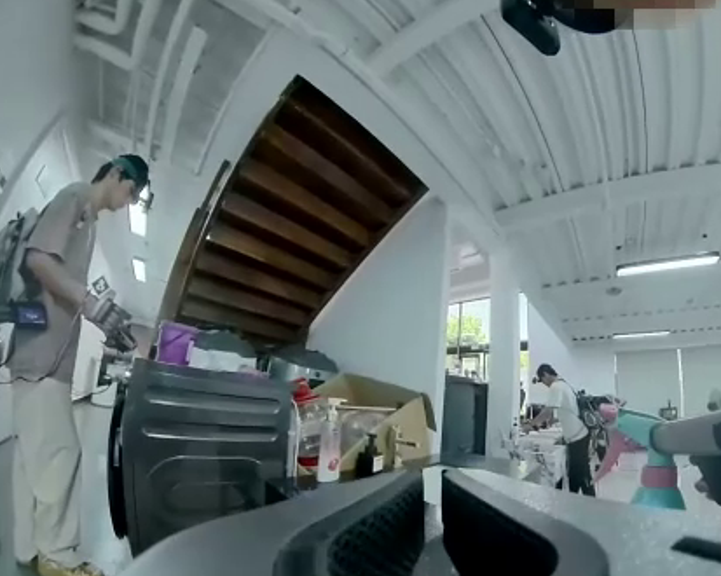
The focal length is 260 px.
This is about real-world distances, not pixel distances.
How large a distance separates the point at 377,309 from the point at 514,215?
1481 mm

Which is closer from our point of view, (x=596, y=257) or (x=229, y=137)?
(x=229, y=137)

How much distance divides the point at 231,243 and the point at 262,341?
1056mm

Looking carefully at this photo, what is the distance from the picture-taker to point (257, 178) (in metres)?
1.780

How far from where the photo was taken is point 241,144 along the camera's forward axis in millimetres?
1799

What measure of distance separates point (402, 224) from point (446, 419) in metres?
1.655

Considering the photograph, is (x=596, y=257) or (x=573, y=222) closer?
(x=573, y=222)

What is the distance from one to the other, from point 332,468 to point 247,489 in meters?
0.300

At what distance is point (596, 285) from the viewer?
2709mm

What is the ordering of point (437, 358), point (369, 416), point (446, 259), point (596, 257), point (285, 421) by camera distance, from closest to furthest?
point (285, 421) < point (369, 416) < point (437, 358) < point (446, 259) < point (596, 257)

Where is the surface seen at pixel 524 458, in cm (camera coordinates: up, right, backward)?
(-106.6, 101.1, -121.6)

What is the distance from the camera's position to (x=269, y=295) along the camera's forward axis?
2.547 meters

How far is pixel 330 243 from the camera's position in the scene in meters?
2.325

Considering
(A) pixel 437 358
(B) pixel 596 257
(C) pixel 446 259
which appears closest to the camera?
(A) pixel 437 358

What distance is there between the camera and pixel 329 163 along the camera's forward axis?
1890 millimetres

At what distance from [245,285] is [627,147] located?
10.363 ft

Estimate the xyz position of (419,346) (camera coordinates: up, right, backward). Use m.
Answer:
(-0.391, 0.394, -1.715)

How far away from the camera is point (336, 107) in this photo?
1.652 meters

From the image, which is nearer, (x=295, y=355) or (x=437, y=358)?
(x=437, y=358)

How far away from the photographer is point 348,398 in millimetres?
1393

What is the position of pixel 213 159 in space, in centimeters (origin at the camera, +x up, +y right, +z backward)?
(99.2, -113.0, -194.8)

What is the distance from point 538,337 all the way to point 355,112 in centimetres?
441.7

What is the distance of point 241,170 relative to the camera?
1716 mm
